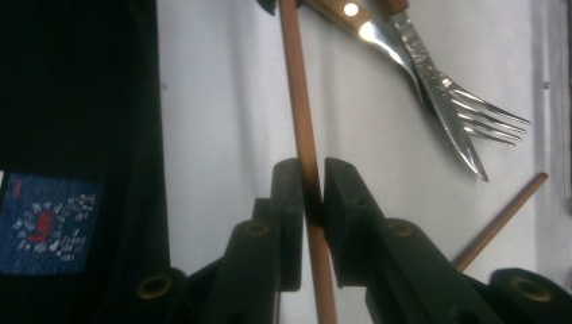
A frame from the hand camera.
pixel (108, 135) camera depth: 16.4cm.
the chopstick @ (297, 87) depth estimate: 8.9cm.
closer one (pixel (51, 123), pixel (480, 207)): Pixel (51, 123).
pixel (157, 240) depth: 15.5cm.
